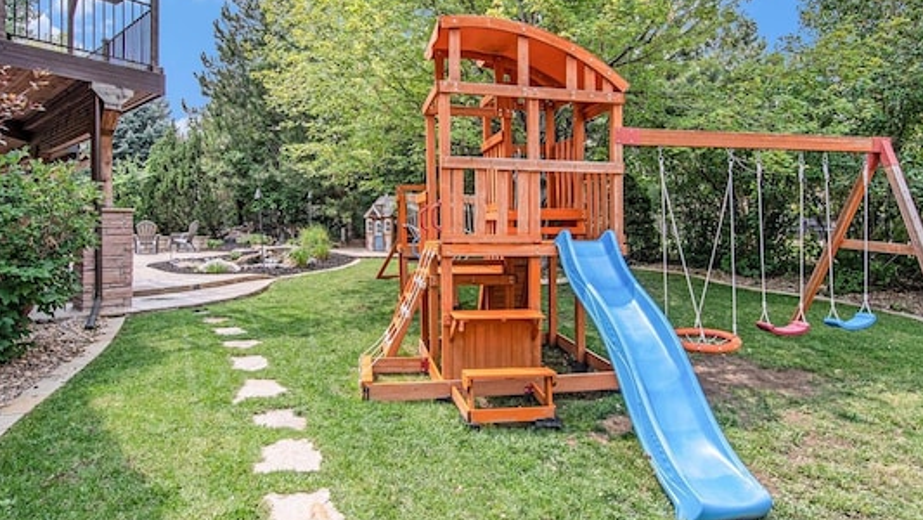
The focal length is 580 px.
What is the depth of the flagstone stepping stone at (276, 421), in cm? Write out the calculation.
Edges: (252, 416), (306, 421)
Physical size ≈ 35.7 cm
Apparent size = √((306 − 252)² + (421 − 416)²) = 54 px
Depth = focal length × physical size / apparent size = 580 × 35.7 / 54 = 383.4 cm
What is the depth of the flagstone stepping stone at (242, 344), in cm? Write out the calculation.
Edges: (223, 344), (259, 344)
Physical size ≈ 37.2 cm
Apparent size = 259 − 223 = 36 px
Depth = focal length × physical size / apparent size = 580 × 37.2 / 36 = 599.3 cm
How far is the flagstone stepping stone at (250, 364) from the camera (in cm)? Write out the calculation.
Edges: (232, 363), (268, 363)
Physical size ≈ 32.6 cm
Apparent size = 268 − 232 = 36 px
Depth = focal length × physical size / apparent size = 580 × 32.6 / 36 = 525.2 cm
